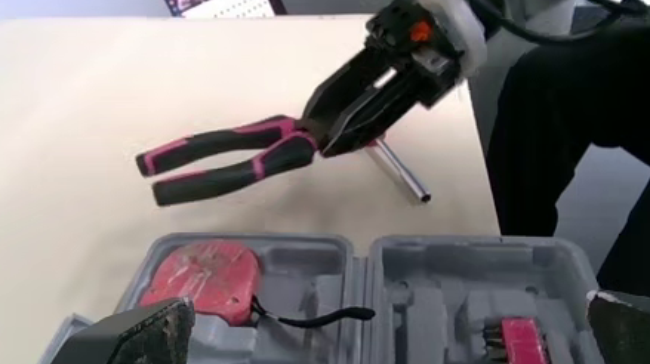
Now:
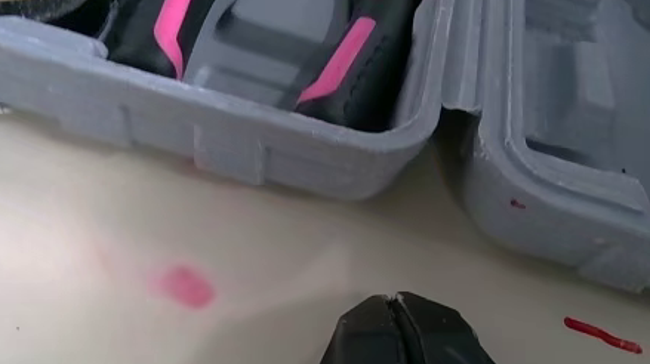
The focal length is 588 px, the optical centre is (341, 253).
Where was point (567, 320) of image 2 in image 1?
out of view
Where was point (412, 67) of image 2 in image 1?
out of view
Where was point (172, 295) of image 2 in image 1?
out of view
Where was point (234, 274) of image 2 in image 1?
out of view
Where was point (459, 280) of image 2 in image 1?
out of view
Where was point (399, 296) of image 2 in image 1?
out of view
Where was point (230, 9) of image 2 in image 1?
out of view
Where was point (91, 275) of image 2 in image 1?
out of view
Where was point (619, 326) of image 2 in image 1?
out of view
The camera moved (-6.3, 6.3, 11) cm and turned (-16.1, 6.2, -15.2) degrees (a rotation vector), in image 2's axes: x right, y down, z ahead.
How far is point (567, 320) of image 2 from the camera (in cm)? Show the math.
Match in image 1: out of view, so can't triangulate
Depth ≈ 11.5 cm
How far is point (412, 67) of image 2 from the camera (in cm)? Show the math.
Match in image 1: out of view, so can't triangulate
Depth ≈ 11.6 cm
